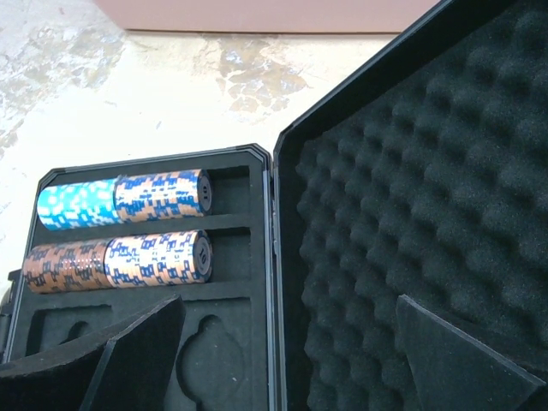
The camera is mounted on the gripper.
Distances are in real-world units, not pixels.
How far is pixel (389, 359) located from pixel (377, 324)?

1.9 cm

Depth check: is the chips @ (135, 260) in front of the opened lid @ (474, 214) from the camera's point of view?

no

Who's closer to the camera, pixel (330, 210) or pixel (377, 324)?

pixel (377, 324)

